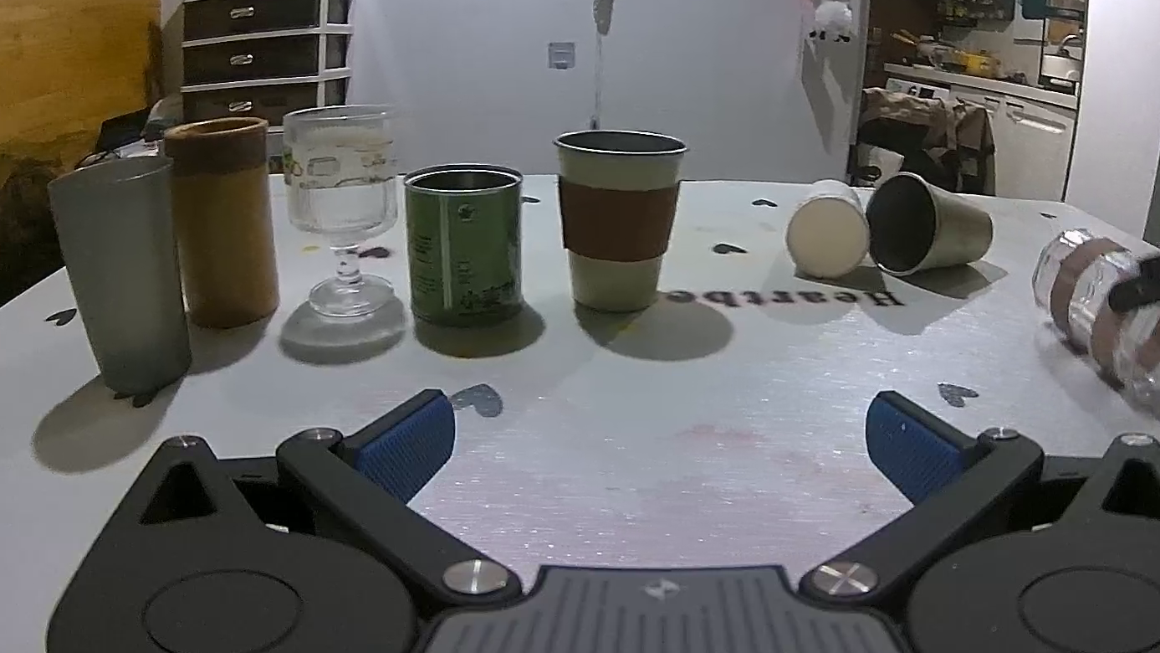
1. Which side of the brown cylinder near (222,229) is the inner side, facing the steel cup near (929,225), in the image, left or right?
right
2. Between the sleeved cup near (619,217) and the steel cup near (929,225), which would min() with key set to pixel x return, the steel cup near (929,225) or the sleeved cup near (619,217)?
the sleeved cup
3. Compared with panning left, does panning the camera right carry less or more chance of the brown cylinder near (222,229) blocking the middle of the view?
less
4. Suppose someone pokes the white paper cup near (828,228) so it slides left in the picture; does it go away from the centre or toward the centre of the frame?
toward the centre
